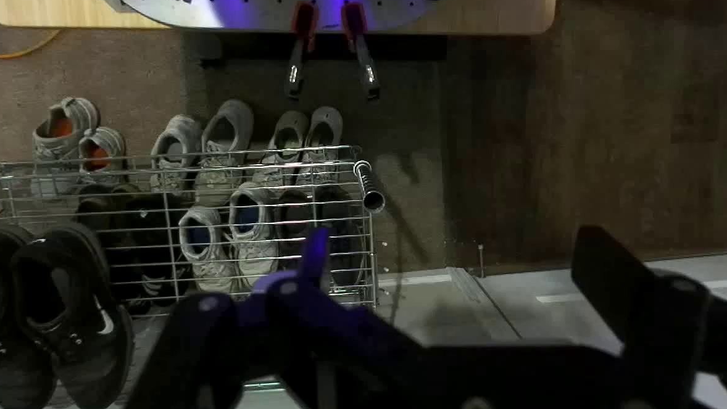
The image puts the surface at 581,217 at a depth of 1.57 m.
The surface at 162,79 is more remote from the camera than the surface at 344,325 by 1.29 m.
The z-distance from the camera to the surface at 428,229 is 1.55 m.
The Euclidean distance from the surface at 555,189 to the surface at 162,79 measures 1.32 m.
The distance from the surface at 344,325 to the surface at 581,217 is 1.66 m.
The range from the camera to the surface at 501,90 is 1.48 m.
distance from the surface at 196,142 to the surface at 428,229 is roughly 0.80 m
